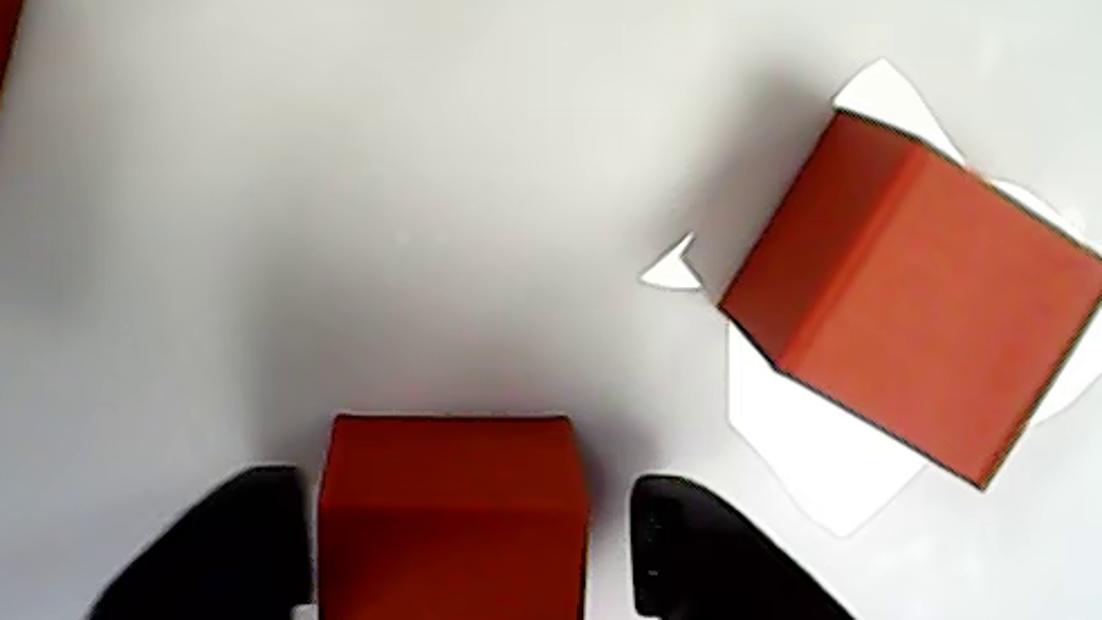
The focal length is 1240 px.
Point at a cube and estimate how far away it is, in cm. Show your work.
Position in the image: (452, 571)
Edge pixels: (317, 577), (584, 577)
Size in pixels = 584 - 317 = 267 px
Actual size ≈ 2.0 cm
Distance = focal length · actual size / size in pixels = 1240 · 2.0 / 267 = 9.3 cm
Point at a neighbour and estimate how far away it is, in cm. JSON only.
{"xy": [910, 297], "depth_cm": 8.9}
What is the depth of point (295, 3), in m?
0.10
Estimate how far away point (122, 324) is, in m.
0.11
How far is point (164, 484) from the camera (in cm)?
10.8
